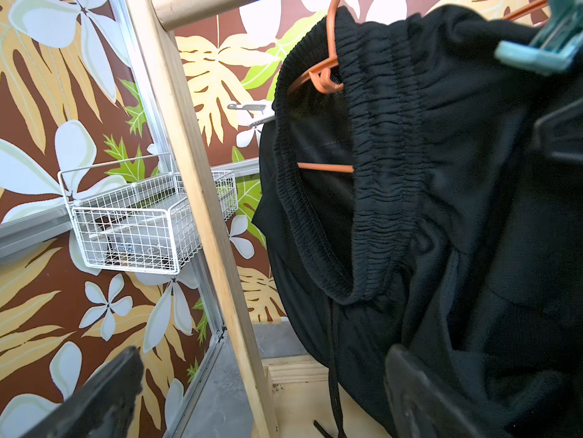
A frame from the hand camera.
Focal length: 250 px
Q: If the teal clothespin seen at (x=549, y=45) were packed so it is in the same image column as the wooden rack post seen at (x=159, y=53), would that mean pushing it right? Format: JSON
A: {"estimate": "no"}
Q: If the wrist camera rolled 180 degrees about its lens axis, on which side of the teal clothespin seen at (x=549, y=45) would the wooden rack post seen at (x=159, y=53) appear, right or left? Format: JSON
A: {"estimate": "right"}
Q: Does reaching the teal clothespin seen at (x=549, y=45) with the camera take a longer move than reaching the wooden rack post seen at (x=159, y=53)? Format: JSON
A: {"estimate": "no"}
